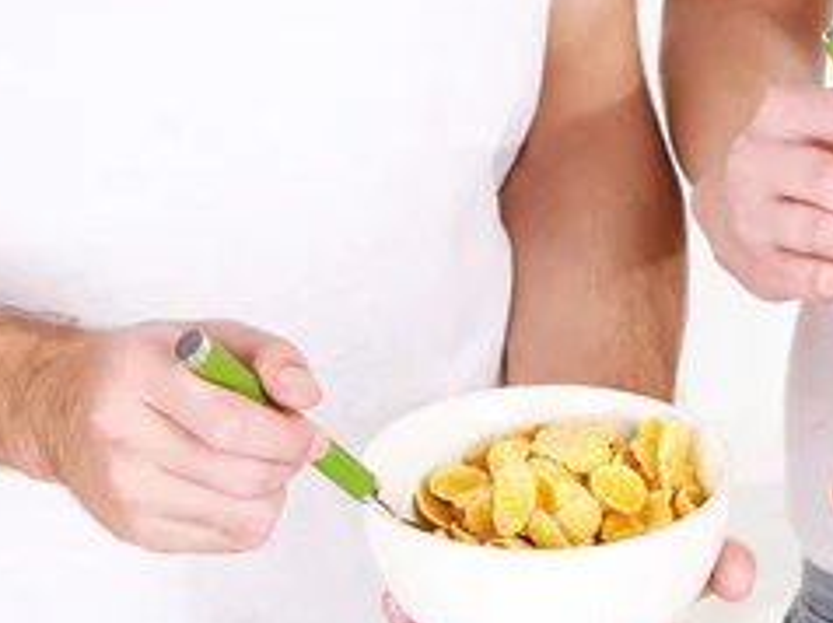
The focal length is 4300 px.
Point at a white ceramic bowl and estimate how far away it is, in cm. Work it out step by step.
Position in the image: (540, 582)
Edge pixels: (369, 509), (705, 582)
Size in pixels = √((705 - 369)² + (582 - 509)²) = 344 px
Physical size ≈ 12.5 cm
Depth = focal length × physical size / size in pixels = 4300 × 12.5 / 344 = 156.2 cm
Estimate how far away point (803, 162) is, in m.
1.69
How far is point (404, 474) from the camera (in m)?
1.63
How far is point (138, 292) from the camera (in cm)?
185.6
